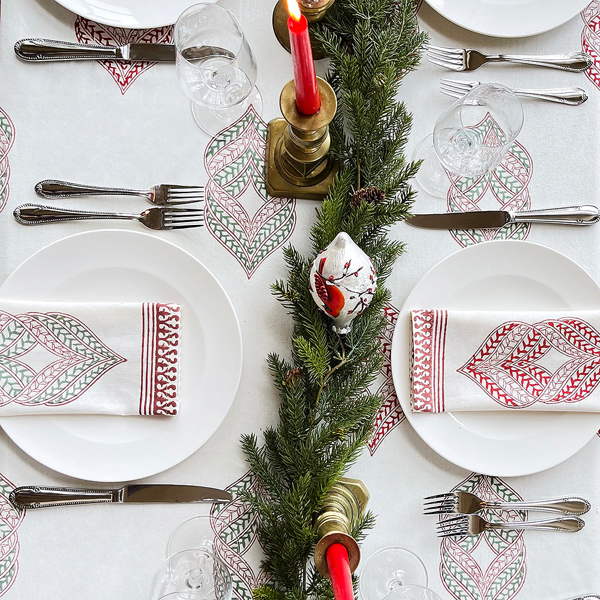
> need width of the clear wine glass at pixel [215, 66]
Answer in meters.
0.077
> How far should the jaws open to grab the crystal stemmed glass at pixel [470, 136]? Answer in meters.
0.079
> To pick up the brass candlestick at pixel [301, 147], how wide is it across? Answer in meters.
0.075
